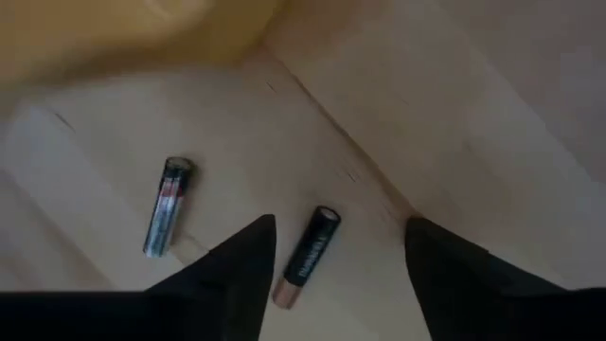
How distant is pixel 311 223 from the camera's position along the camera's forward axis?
4.02 inches

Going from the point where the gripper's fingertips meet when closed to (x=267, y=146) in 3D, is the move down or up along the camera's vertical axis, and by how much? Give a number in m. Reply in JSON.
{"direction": "up", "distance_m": 0.027}

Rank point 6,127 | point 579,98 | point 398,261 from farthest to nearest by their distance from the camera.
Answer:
point 6,127
point 398,261
point 579,98

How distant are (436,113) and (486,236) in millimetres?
40

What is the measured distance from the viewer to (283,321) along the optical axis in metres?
0.116

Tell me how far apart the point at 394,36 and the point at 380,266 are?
7.0 centimetres

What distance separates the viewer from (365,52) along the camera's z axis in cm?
8.6

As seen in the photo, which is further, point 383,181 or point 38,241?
point 38,241

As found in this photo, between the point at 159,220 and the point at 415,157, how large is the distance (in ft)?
0.292

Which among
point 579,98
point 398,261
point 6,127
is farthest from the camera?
point 6,127

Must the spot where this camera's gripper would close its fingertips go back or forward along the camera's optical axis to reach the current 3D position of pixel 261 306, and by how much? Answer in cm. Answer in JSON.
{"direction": "back", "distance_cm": 2.3}

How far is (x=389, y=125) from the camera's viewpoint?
0.294 feet

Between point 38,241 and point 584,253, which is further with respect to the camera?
point 38,241

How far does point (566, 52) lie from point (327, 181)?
0.070 meters

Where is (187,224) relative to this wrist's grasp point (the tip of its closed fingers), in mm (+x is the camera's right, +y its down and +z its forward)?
(-52, 0, 0)

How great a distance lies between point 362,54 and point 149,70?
0.070m

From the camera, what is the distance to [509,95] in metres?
0.081

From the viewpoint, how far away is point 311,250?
0.341 feet

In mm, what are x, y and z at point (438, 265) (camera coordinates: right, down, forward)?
(35, 25, 80)

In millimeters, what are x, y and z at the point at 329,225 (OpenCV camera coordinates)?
(8, 18, 100)

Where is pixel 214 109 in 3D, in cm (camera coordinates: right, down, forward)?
(-3.0, -2.0, 10.1)

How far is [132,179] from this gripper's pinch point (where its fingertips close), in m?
0.077

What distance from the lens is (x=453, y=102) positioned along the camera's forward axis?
0.277 ft

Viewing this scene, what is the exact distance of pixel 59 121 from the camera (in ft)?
0.381

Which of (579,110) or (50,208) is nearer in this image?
(579,110)

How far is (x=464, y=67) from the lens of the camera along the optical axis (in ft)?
0.268

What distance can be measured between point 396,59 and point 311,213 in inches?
2.10
